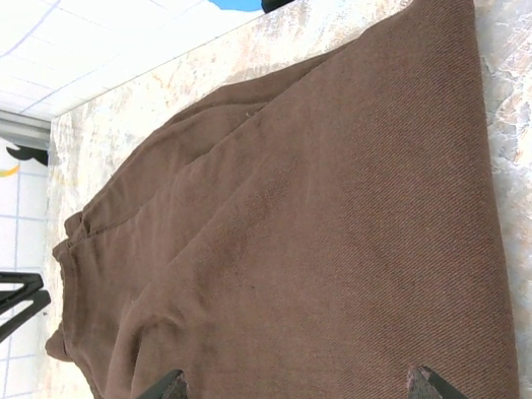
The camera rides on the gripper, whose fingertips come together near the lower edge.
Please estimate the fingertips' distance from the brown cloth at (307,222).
0.156 meters
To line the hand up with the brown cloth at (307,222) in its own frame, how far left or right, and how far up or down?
right: 0.008 meters, down: 0.022 meters
